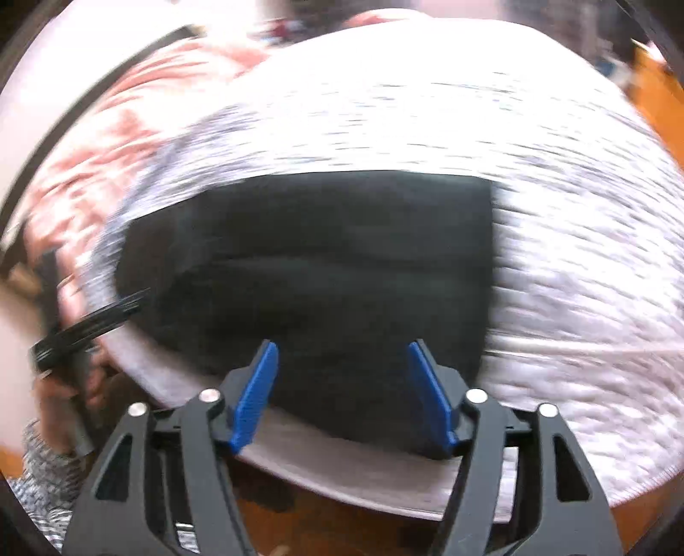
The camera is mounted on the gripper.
1. does the surface at column 292, row 122 sit further than 0.9 metres away from the lens
Return a boolean.
False
2. dist the surface at column 184, row 320 to the surface at column 347, row 73? Measure in m.
0.618 metres.
3. Work out which of the surface at column 296, row 281 and the surface at column 347, row 73 is closer to the camera.
The surface at column 296, row 281.
4. From where this photo was taken, how far away is the surface at column 439, row 320? Measure in m.
0.185 metres.
5. How far is the surface at column 170, row 406 from where the picture was taken? Measure in m.
0.259 metres.
6. Estimate how far from the lens the surface at column 392, row 166 is. Measure in m.
0.285 metres.
7. Is it more than 0.16 metres from the camera to the surface at column 184, row 320? Return a boolean.
True
